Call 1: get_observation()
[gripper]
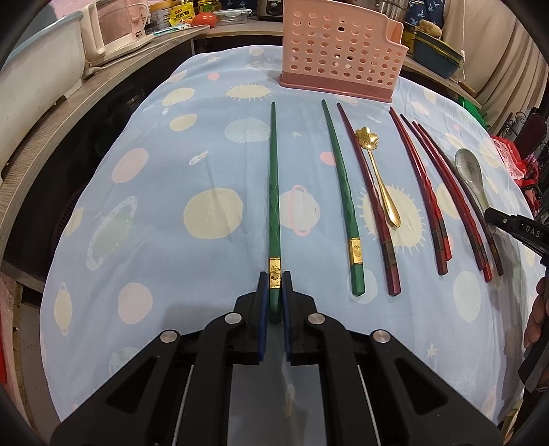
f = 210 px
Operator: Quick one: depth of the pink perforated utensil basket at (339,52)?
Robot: Approximately 8.1 inches.
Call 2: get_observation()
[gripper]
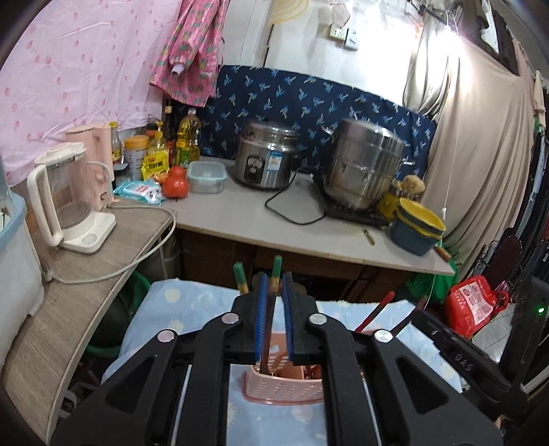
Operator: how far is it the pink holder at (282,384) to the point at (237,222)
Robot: Somewhere around 18.9 inches.
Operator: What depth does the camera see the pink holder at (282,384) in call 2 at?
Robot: Looks like 7.4 inches.
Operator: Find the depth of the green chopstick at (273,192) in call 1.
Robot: Around 6.4 inches.
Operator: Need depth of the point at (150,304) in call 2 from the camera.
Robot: 13.4 inches from the camera.
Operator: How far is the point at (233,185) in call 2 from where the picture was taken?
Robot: About 32.9 inches.
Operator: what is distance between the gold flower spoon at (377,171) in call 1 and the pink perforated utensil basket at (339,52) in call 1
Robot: Roughly 7.2 inches in a straight line.
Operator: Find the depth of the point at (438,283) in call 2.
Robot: Close to 29.0 inches.
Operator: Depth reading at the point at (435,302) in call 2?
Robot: It's about 30.0 inches away.
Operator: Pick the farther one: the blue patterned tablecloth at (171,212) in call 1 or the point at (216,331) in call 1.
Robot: Looks like the blue patterned tablecloth at (171,212) in call 1.
